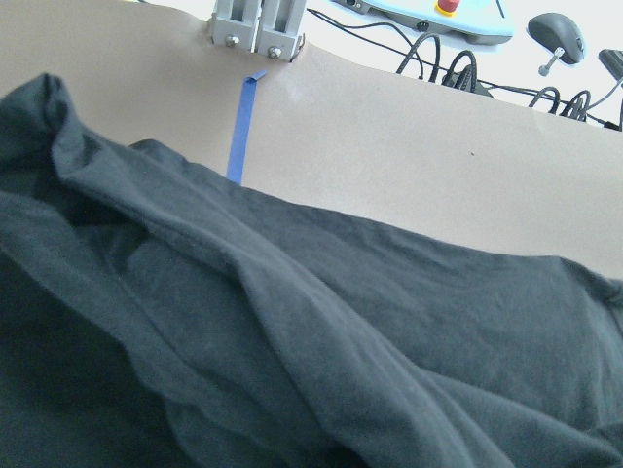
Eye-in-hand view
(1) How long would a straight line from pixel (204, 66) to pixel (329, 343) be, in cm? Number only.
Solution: 23.6
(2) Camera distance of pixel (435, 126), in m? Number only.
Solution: 0.371
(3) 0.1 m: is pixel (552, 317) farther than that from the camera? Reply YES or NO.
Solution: YES.
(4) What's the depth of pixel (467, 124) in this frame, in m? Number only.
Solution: 0.386
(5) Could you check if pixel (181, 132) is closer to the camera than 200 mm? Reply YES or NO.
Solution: NO.
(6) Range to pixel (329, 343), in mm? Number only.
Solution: 190
